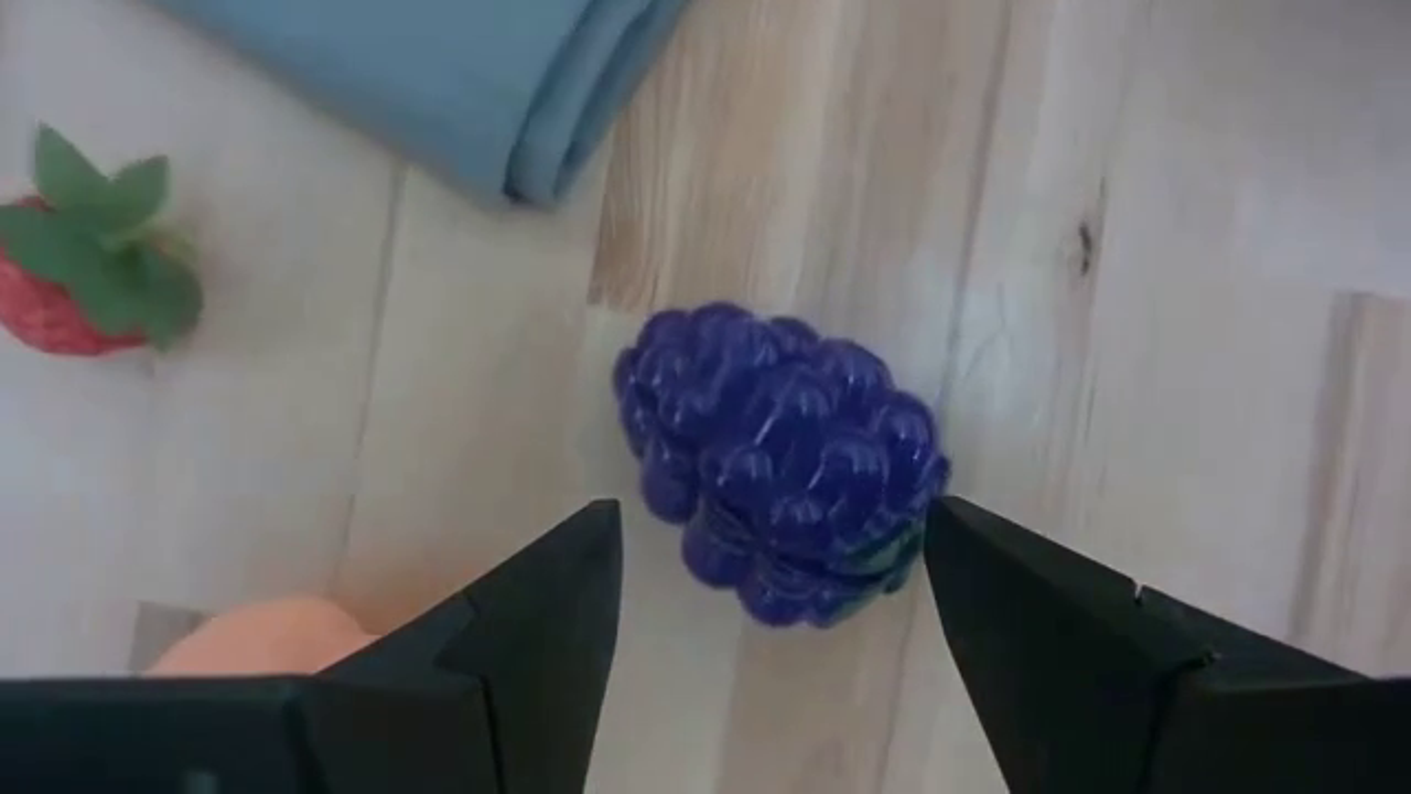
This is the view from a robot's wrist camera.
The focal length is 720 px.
**Which is it in the photo: is the purple grapes to the left or to the right of the nearby peach?**
right

**Given a maximum jaw aperture of 25 mm, is the purple grapes too wide to be grasped between the jaws?**
Yep.

**Relative to where the purple grapes is in the frame, is the nearby peach up or down?**
down

